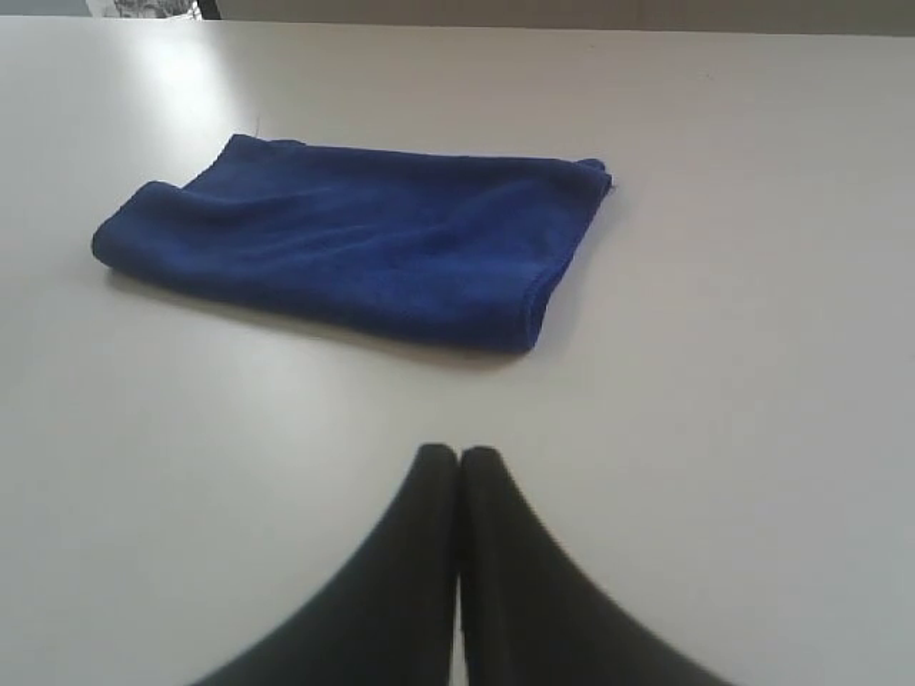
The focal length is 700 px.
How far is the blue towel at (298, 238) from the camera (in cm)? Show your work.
Real size ~ 29.7 cm
Edges: (100, 225), (572, 258)
Size in the image = sqrt((572 - 100)**2 + (258 - 225)**2) = 473 px
Depth = focal length * real size / size in the image = 700 * 29.7 / 473 = 44.0 cm
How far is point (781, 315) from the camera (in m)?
0.345
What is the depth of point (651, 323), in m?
0.353
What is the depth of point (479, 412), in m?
0.324
